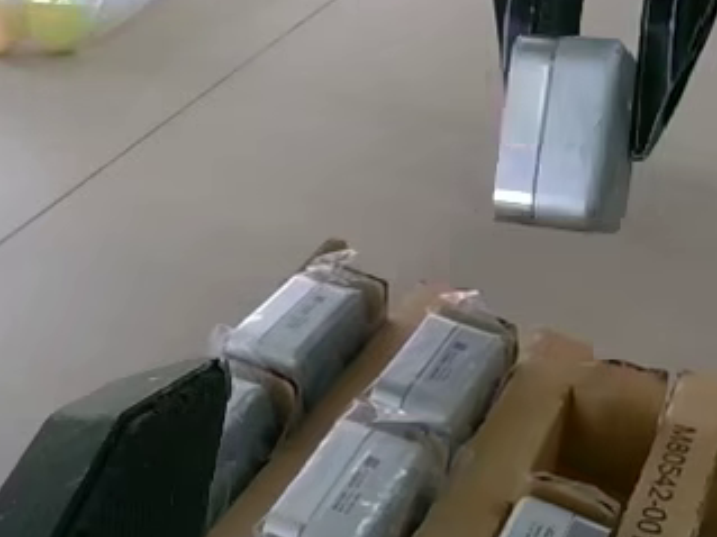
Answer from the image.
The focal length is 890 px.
**Question:** What distance separates pixel (x=167, y=149) from the camera? Roughly is fine.
**Answer:** 0.42 m

**Question:** Is pixel (x=275, y=515) set back farther from the camera than pixel (x=55, y=513)? (Y/N)
**Answer:** Y

**Question:** Which is the far one, pixel (x=93, y=30) or pixel (x=356, y=210)?
**Answer:** pixel (x=93, y=30)

**Question:** How far does the camera sit from pixel (x=57, y=196)? Roughly is fine.
**Answer:** 0.39 m

**Question:** What is the distance between pixel (x=356, y=210) and pixel (x=219, y=73), measured point to point? Roughly is fine.
**Answer:** 0.15 m

**Question:** Give me the range from the camera to pixel (x=219, y=73). Roughly is fine.
**Answer:** 0.48 m

**Question:** how far between pixel (x=275, y=515) and pixel (x=167, y=149)
Roughly is fine.
**Answer:** 0.26 m

